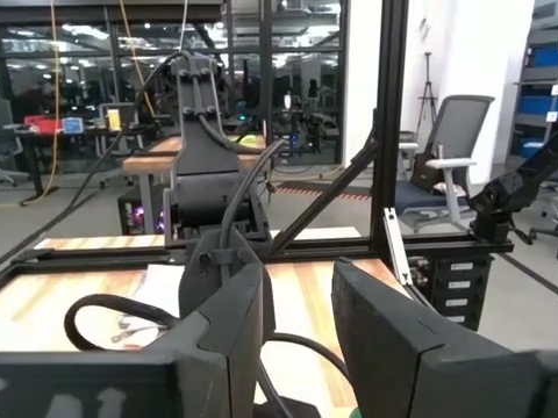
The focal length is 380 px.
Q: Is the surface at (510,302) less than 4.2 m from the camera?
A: Yep.
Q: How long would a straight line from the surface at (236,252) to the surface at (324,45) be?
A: About 5.34 m.
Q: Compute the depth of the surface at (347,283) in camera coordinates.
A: About 0.09 m.
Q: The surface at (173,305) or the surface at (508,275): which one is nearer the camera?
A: The surface at (173,305).
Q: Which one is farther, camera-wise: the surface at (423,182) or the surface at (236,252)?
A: The surface at (423,182).
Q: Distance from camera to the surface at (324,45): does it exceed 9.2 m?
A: Nope.
